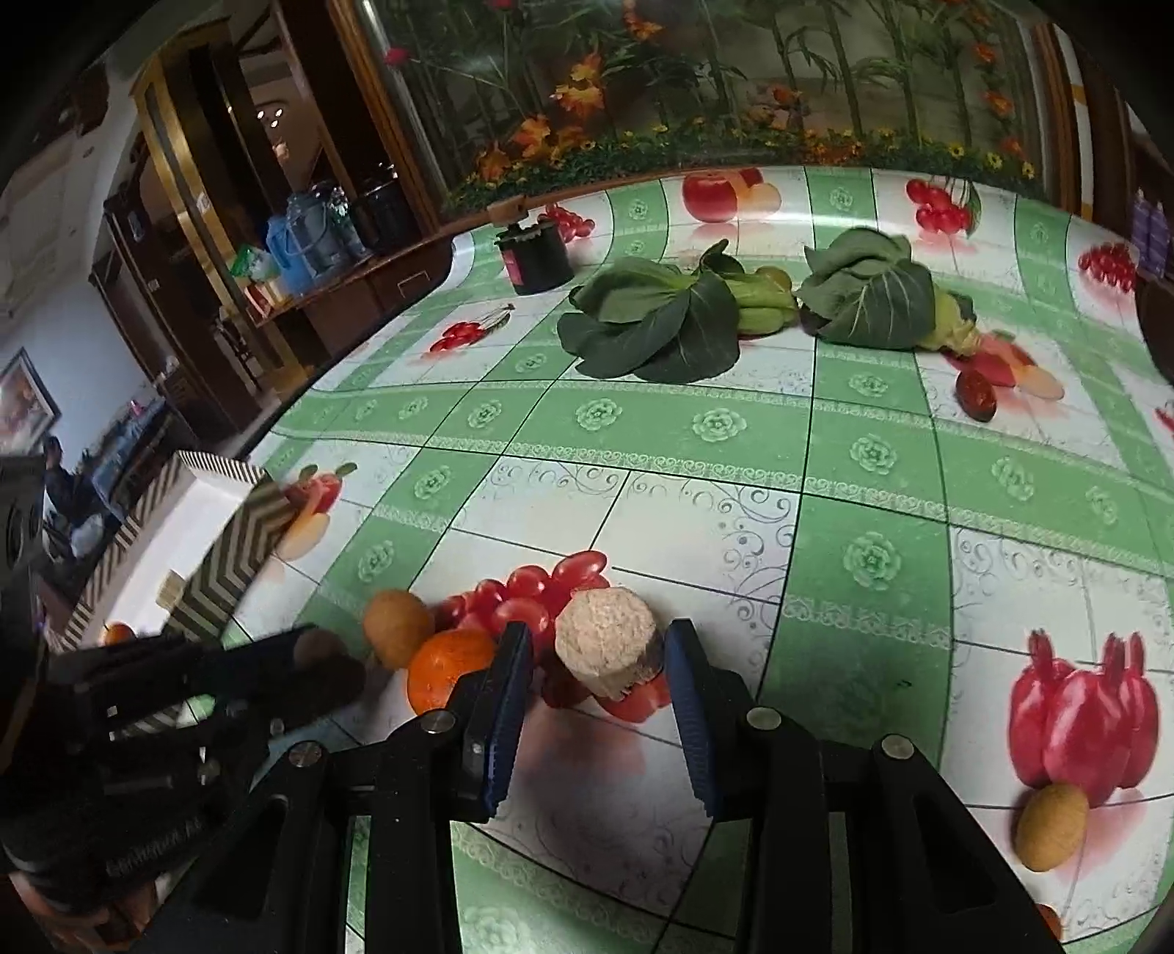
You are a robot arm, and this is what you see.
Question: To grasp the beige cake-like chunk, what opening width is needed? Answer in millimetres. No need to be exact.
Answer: 27

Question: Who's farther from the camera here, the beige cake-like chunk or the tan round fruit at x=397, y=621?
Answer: tan round fruit

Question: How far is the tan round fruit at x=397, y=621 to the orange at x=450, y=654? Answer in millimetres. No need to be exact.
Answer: 32

